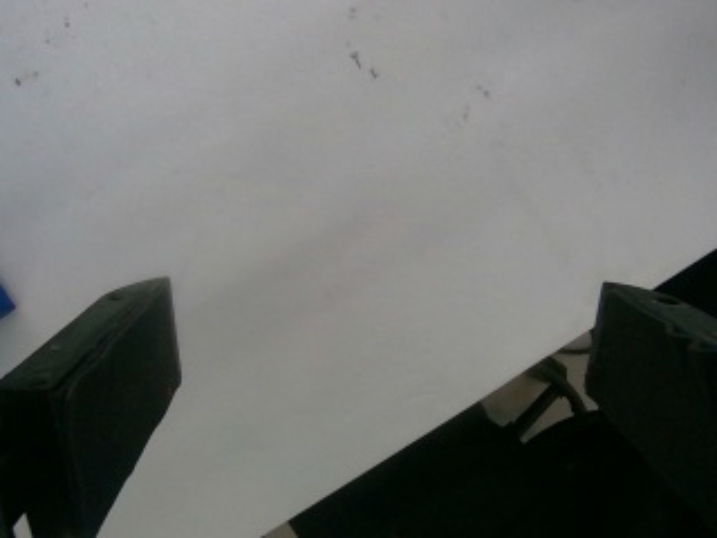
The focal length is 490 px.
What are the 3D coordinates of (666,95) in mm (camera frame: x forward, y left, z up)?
(242, -149, 84)

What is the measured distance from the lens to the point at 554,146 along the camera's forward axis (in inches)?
9.20

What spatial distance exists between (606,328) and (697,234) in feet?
0.650

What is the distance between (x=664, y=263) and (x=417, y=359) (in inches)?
5.14

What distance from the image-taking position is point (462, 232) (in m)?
0.227

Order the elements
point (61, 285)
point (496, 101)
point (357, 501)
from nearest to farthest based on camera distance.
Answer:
1. point (61, 285)
2. point (496, 101)
3. point (357, 501)

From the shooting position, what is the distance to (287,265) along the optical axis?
21.5 centimetres

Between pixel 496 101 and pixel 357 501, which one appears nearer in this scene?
pixel 496 101

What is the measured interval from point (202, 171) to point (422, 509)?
25.8 centimetres

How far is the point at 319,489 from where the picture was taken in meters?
0.219

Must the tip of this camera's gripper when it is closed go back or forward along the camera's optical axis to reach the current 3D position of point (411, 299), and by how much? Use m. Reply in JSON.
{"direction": "forward", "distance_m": 0.110}

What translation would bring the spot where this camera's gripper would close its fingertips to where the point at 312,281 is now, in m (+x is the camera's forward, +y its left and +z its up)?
(0.103, 0.024, 0.002)

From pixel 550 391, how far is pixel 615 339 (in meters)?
0.790

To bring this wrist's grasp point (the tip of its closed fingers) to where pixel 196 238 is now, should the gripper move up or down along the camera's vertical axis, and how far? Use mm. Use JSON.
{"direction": "up", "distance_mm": 21}

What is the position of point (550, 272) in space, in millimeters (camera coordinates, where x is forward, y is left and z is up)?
(234, -90, -2)

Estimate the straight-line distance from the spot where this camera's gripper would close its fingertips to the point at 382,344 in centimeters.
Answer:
11.2

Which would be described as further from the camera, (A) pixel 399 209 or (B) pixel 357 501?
(B) pixel 357 501

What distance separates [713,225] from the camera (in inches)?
9.76

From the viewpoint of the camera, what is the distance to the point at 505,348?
0.759 ft

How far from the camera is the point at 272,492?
0.215 metres

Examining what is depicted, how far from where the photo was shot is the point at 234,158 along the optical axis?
8.30 inches

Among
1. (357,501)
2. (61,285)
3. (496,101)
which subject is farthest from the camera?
(357,501)

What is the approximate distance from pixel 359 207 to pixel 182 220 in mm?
78

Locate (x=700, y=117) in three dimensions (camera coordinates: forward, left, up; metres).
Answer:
(0.245, -0.166, 0.074)

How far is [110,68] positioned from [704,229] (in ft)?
0.943

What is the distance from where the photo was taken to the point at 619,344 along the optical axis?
3.48 inches
